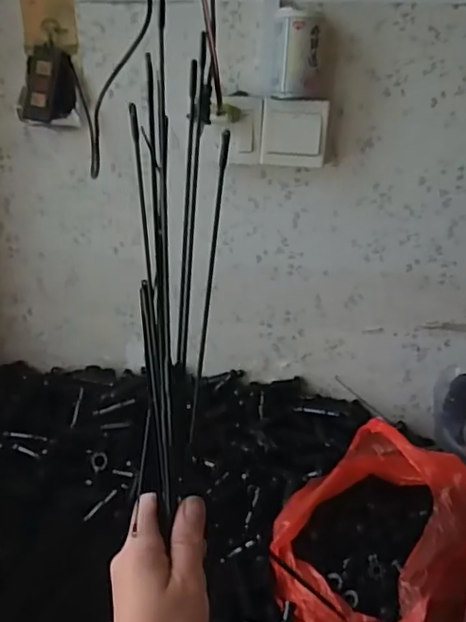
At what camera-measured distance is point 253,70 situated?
2.613 feet

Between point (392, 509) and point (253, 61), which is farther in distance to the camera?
point (253, 61)

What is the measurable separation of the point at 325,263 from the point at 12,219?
1.617 feet

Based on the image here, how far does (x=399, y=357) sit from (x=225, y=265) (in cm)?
30.8

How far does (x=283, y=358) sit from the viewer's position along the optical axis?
930mm

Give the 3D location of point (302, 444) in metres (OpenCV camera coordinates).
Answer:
(0.096, 0.183, 0.790)

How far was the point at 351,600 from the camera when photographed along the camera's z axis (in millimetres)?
586

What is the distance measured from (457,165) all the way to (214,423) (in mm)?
494

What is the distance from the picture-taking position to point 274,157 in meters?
0.792

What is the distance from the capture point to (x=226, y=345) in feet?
3.076

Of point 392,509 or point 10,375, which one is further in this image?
point 10,375

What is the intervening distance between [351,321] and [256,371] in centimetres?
17.5

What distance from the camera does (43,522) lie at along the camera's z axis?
2.128ft

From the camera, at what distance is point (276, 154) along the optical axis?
2.594 feet

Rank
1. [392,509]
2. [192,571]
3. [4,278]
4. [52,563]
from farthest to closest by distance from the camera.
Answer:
[4,278], [392,509], [52,563], [192,571]

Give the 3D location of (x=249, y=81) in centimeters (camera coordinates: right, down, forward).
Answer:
(2.3, -31.5, 80.2)

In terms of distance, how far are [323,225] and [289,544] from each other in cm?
45.3

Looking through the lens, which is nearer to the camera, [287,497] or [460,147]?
[287,497]

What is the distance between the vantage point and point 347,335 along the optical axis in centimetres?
89.7

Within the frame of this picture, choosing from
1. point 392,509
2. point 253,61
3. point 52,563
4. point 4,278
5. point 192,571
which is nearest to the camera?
point 192,571

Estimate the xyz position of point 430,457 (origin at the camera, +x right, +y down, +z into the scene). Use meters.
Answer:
(0.224, 0.166, 0.652)

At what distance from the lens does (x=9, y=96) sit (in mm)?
851

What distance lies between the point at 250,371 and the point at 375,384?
7.92 inches
